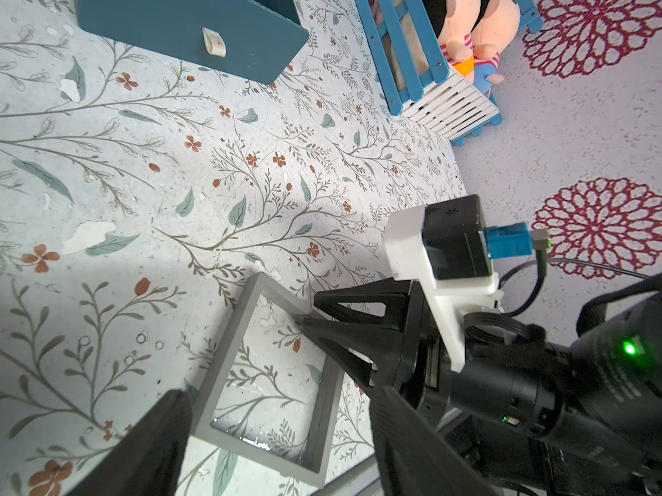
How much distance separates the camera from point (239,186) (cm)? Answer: Roughly 23.9cm from the viewpoint.
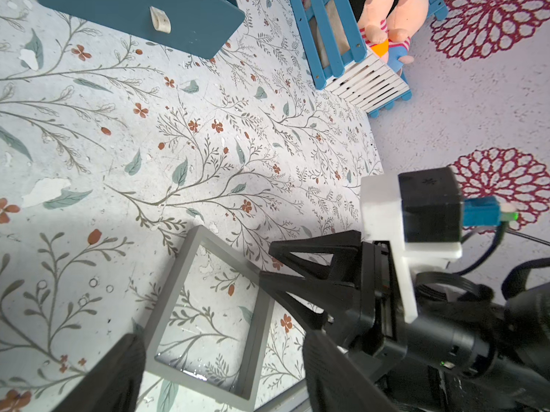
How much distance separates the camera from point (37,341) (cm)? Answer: Roughly 12.1cm from the viewpoint.
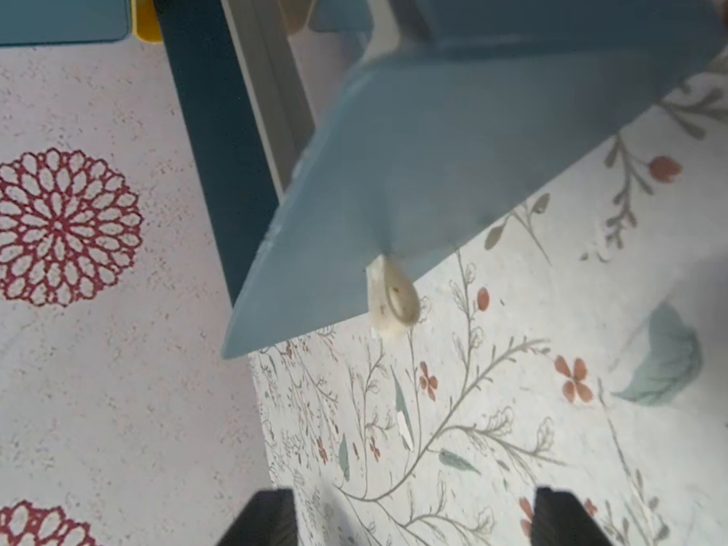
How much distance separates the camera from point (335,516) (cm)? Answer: Roughly 38.7cm from the viewpoint.
